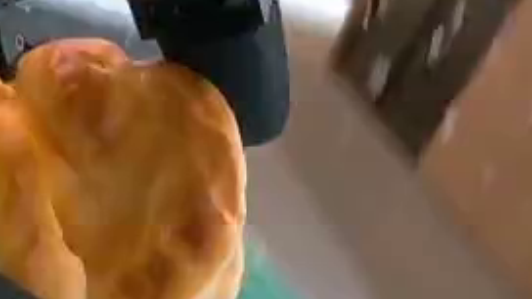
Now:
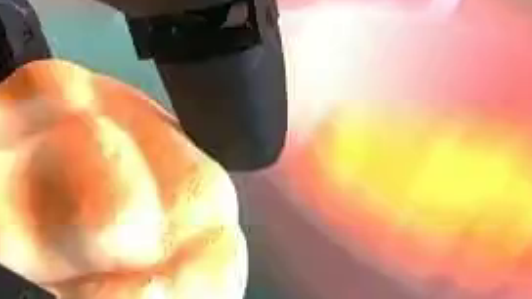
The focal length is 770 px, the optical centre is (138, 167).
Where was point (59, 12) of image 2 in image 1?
out of view
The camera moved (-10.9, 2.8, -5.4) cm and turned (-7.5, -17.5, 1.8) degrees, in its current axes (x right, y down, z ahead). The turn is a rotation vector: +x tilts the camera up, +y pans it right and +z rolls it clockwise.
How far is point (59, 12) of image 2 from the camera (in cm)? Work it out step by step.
Match in image 1: out of view, so can't triangulate
Depth by eye ≈ 46.5 cm
